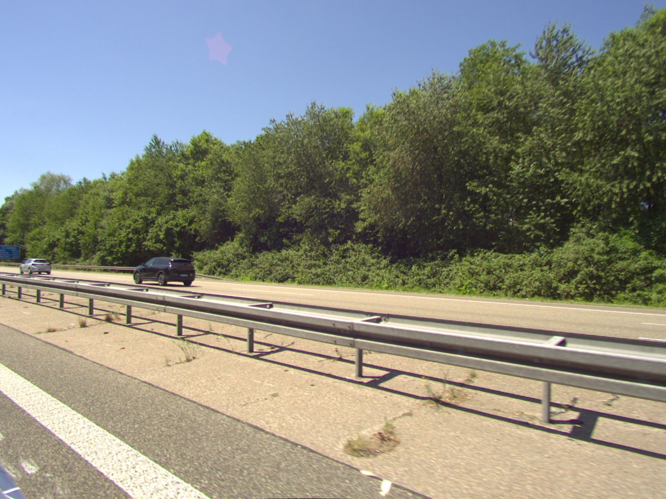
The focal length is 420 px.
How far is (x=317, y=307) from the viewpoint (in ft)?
44.1

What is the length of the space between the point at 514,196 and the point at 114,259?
164ft

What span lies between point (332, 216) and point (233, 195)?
1156 centimetres

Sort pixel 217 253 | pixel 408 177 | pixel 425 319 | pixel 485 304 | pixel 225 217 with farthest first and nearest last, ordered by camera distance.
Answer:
pixel 225 217, pixel 217 253, pixel 408 177, pixel 485 304, pixel 425 319

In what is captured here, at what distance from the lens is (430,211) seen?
30.8 meters

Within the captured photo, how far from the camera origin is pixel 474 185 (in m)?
34.9

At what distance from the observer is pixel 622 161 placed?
22.6 m

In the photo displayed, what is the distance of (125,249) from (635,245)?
52.8 m

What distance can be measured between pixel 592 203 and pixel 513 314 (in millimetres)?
14269

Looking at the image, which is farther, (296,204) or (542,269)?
(296,204)

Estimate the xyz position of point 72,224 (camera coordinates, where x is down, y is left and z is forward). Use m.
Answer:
(-4.12, 44.30, 67.83)

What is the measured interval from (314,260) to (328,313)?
2488 centimetres

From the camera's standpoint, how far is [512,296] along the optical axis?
70.3ft

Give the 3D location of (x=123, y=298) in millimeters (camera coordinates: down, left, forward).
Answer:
(961, 4234, 8118)

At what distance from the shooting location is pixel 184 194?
170 ft

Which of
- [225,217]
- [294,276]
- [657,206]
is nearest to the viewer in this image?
[657,206]

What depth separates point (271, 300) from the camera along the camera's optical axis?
621 inches

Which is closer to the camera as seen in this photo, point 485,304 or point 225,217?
point 485,304

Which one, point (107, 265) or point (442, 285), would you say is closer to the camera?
point (442, 285)

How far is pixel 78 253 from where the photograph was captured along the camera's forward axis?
6605 cm

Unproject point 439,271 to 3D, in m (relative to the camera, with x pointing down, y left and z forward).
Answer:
(1.46, -7.22, 28.93)

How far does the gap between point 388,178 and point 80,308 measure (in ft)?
78.4

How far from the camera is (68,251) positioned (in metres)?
67.1
